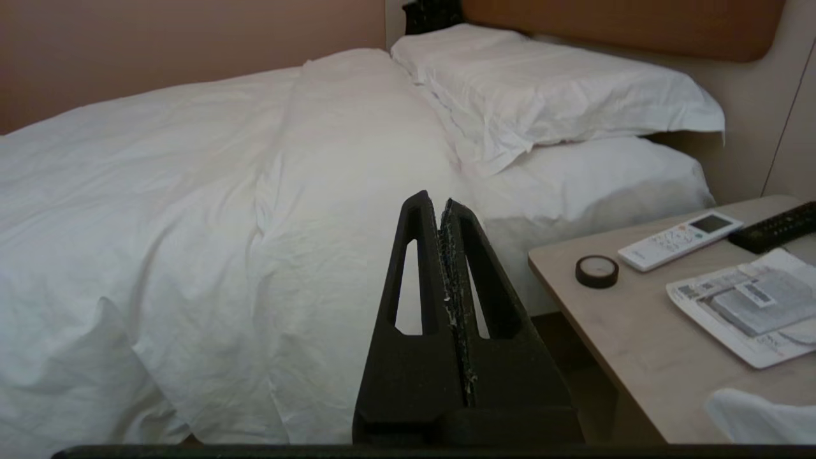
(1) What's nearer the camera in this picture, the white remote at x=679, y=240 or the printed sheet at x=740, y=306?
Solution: The nearer one is the printed sheet.
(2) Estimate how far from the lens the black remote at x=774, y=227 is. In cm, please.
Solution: Estimated at 59.9 centimeters.
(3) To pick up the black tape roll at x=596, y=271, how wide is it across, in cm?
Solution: The black tape roll at x=596, y=271: about 5.6 centimeters.
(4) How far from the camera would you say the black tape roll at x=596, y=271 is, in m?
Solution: Approximately 0.578 meters.
